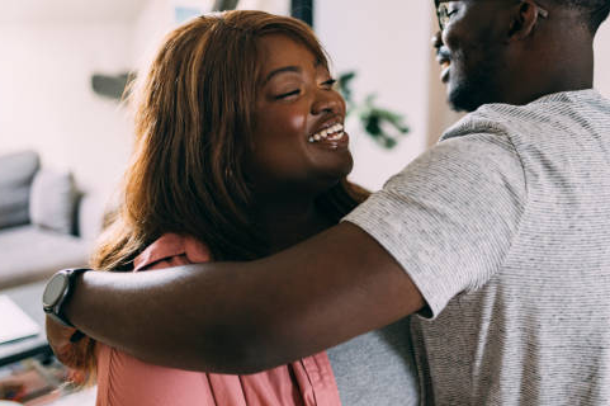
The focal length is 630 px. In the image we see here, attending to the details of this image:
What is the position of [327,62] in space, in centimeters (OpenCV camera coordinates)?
(4, -24, 106)

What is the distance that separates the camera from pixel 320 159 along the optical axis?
3.17 ft

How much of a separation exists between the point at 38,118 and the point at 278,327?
145 inches

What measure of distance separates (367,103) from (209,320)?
9.18 feet

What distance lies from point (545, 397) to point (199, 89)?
62 cm

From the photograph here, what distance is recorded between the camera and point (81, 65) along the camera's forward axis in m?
3.95

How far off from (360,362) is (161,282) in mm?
344

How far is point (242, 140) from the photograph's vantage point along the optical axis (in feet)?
3.08

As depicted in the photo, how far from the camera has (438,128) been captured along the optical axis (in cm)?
355

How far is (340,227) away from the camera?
60 cm

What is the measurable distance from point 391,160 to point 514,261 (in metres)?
3.23

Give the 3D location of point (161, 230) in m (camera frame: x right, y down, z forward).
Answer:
(-0.21, 0.04, 0.93)

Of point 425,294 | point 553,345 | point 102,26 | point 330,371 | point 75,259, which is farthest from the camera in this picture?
point 102,26

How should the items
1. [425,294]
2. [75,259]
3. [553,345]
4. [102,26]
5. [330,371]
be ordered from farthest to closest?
[102,26] > [75,259] > [330,371] > [553,345] > [425,294]

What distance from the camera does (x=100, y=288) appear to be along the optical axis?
0.76m

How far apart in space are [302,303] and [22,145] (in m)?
3.70

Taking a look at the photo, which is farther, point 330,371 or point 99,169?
point 99,169

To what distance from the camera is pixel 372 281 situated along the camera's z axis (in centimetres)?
56

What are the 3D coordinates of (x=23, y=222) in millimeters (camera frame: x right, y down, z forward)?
(-1665, 117, 3802)

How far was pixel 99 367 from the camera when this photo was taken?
0.83 metres

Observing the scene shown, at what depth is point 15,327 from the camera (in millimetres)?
2299

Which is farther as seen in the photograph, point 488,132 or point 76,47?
point 76,47
